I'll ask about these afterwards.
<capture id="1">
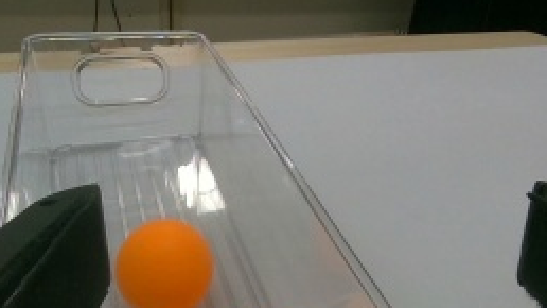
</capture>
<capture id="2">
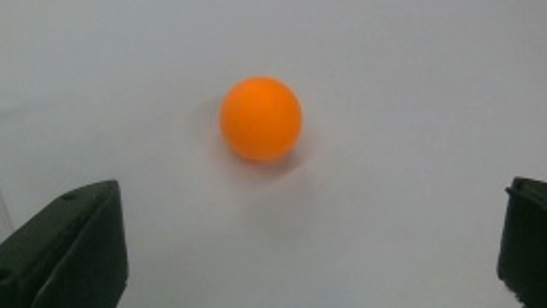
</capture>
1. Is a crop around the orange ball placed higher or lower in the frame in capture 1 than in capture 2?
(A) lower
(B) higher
A
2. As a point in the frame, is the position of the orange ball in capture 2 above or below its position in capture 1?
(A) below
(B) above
B
